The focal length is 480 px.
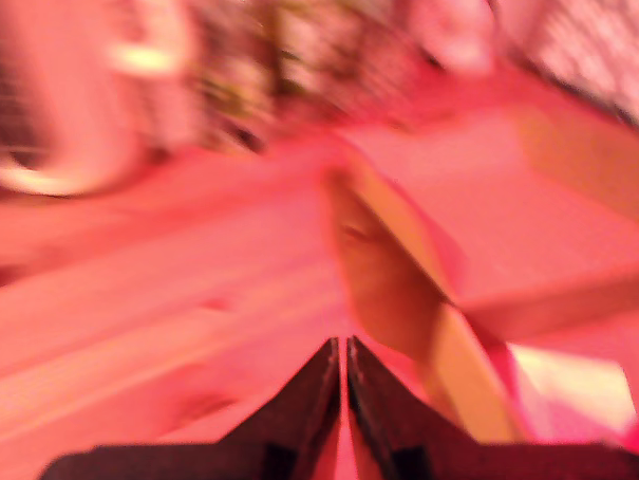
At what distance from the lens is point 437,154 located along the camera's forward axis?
19.55 inches

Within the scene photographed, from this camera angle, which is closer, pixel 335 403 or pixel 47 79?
pixel 335 403

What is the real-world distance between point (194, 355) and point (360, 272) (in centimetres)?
15.1

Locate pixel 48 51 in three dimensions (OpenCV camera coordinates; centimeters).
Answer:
(-21.2, -14.7, 37.7)

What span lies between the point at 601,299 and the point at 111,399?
0.356 metres

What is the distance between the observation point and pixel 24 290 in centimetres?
38.8

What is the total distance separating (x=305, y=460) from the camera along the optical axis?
0.072m

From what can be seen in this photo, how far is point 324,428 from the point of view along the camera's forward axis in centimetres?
9.0

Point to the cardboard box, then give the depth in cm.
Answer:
(406, 294), 39.0 cm

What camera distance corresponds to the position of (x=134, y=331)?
1.181 ft

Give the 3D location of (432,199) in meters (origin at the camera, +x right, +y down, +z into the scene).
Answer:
(0.109, -0.039, 0.459)

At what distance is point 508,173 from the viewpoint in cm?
48.7

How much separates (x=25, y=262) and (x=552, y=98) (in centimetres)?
63.9

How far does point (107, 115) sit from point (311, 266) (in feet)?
0.760

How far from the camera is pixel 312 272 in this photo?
406 millimetres

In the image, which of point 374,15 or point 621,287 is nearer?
point 621,287

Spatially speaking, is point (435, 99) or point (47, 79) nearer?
point (47, 79)

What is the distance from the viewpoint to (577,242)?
0.405m
